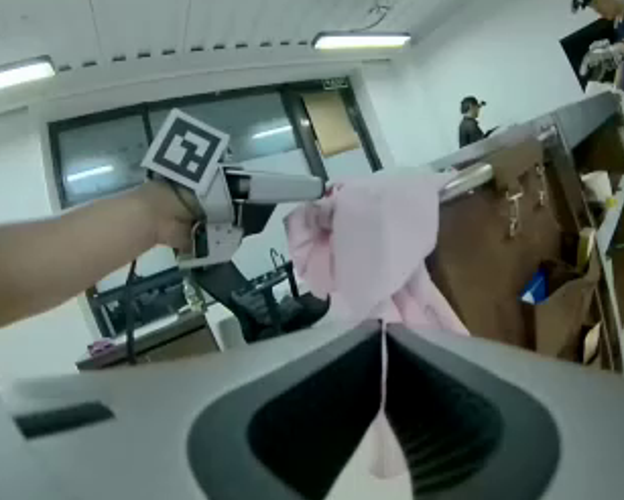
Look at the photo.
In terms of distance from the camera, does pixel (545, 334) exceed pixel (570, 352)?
No.
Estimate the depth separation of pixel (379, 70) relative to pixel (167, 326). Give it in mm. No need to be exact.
1761 mm.
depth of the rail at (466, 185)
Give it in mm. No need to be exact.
312 mm.
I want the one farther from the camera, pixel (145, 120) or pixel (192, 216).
Pixel (145, 120).
